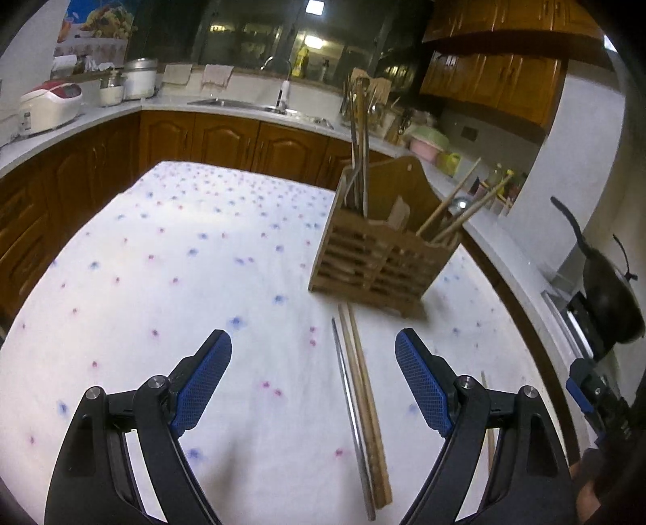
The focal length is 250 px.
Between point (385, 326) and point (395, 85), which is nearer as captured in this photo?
point (385, 326)

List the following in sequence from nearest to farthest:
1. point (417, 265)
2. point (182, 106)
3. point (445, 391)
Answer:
point (445, 391) → point (417, 265) → point (182, 106)

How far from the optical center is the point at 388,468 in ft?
0.508

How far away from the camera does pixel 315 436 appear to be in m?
0.170

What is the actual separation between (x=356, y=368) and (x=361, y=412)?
48 mm

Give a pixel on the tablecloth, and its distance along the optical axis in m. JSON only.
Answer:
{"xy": [161, 250], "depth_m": 0.273}

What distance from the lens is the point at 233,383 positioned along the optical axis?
0.188 meters

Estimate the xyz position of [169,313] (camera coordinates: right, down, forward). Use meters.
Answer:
(-0.141, 0.048, 0.217)

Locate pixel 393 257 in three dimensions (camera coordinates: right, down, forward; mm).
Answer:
(88, -9, 258)

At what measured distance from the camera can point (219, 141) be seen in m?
1.082

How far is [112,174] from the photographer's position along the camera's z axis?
0.880m

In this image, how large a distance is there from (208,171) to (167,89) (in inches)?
58.87

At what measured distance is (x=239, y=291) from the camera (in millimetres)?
267

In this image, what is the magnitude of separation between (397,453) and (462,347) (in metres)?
0.190

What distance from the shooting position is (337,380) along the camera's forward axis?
0.714 ft

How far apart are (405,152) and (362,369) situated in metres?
1.446

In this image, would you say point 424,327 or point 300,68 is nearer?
point 424,327

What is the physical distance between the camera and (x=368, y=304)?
309mm
